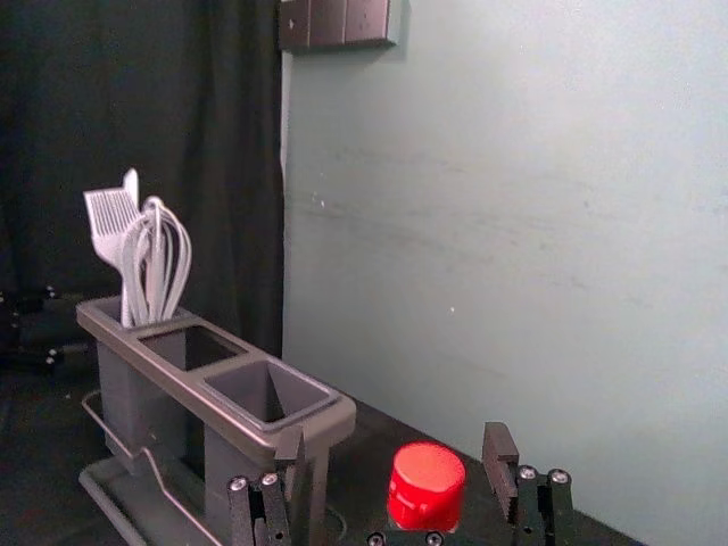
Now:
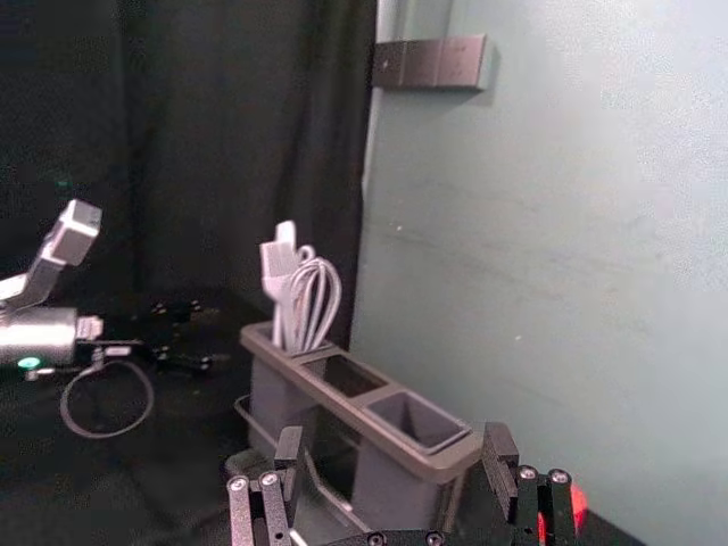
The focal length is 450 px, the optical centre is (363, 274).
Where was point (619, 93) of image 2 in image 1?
[532, 33]
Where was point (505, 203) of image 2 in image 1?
[427, 164]
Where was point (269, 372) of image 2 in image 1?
[111, 356]
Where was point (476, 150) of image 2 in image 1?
[393, 110]
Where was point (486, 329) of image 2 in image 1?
[420, 303]
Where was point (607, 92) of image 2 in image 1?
[520, 32]
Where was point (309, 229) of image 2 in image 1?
[226, 212]
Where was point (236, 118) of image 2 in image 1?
[123, 89]
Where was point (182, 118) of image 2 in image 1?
[55, 89]
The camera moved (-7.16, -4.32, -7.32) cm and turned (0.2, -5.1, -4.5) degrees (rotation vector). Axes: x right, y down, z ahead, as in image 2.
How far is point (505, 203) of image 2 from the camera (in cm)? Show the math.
Match in image 1: (427, 164)
Lens distortion: small
Without the rotation = (427, 164) rotated by (-0.2, 5.1, 4.5) degrees = (477, 171)
Shift in y = 171 − 203 = -32 px
Pixels from centre = 171 − 274 = -103 px
Depth = (focal length × move down − pixels from centre × move ahead) ÷ shift = (450 × (-4.32) − (-103) × (-7.32)) ÷ (-32) = (-1944 − 753.96) ÷ (-32) = -2697.96 ÷ (-32) = 84.3 cm
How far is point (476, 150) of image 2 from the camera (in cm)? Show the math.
Match in image 1: (393, 110)
Lens distortion: small
Without the rotation = (393, 110) rotated by (-0.2, 5.1, 4.5) degrees = (446, 114)
Shift in y = 114 − 150 = -36 px
Pixels from centre = 114 − 274 = -160 px
Depth = (focal length × move down − pixels from centre × move ahead) ÷ shift = (450 × (-4.32) − (-160) × (-7.32)) ÷ (-36) = (-1944 − 1171.2) ÷ (-36) = -3115.2 ÷ (-36) = 86.5 cm
